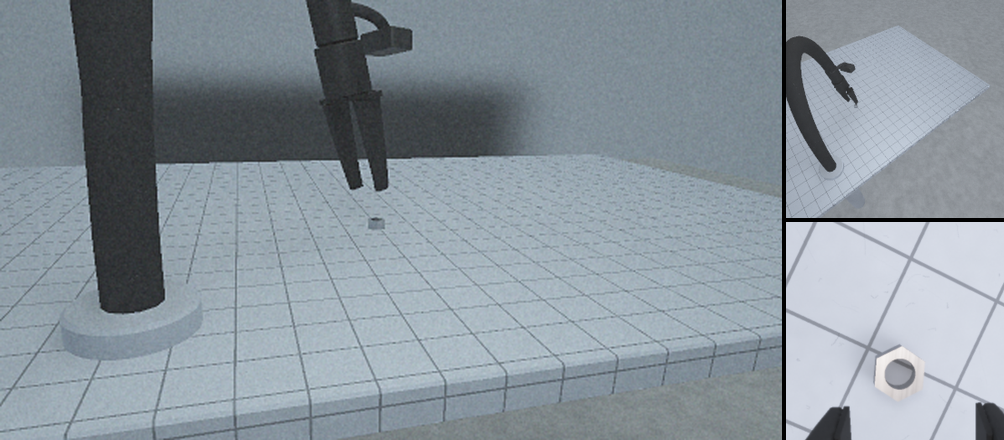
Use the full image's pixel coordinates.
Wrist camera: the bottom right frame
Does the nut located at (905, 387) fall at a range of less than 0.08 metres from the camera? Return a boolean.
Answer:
false
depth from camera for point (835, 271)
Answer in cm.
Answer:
Depth: 19.6 centimetres.
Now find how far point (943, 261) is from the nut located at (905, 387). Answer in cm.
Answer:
About 5.5 centimetres, straight-line.
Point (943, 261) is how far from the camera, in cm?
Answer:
I'd estimate 20.0 centimetres.
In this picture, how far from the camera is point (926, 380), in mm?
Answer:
It's about 202 millimetres away.
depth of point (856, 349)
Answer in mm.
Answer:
It's roughly 198 millimetres from the lens.
